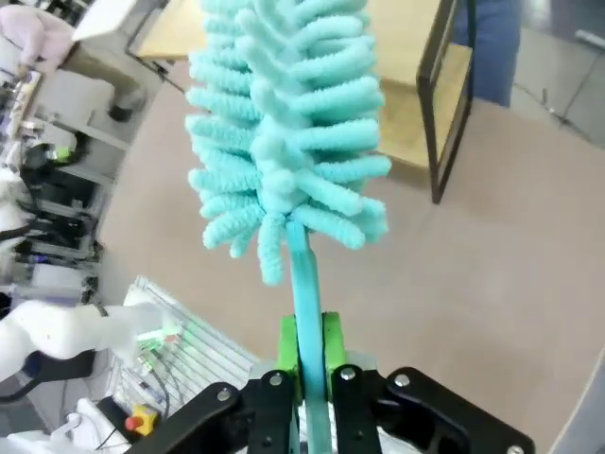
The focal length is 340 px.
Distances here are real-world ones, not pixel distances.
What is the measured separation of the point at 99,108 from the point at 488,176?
3.106 meters

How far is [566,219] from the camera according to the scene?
0.444 meters

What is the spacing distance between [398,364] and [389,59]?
46.1 cm

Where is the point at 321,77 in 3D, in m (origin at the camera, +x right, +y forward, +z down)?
(0.007, 0.106, -0.053)

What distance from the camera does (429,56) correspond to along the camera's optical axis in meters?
0.213

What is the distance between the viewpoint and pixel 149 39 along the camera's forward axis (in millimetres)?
396

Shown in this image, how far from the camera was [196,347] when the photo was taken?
33.24 inches

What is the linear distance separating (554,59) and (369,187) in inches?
60.28

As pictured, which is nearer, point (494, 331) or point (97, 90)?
point (494, 331)

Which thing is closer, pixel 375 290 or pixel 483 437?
pixel 483 437

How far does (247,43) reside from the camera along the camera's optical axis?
9.6 centimetres

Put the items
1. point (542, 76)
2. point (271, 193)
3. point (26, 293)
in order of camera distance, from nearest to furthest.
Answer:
point (271, 193) → point (542, 76) → point (26, 293)

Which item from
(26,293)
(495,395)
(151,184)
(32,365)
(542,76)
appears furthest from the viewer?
(26,293)

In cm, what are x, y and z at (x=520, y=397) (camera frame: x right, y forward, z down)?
(35.6, 43.0, 26.7)

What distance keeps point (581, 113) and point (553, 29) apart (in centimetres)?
52.8

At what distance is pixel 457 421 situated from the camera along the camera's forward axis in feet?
0.263

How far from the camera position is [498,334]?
466 mm

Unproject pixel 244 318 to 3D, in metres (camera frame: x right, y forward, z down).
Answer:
(-0.113, 0.647, 0.165)

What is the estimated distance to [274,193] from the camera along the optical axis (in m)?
0.108

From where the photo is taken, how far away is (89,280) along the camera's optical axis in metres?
2.231

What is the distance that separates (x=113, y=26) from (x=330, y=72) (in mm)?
1620

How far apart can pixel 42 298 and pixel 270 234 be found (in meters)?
2.548

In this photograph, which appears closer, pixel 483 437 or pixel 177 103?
pixel 483 437
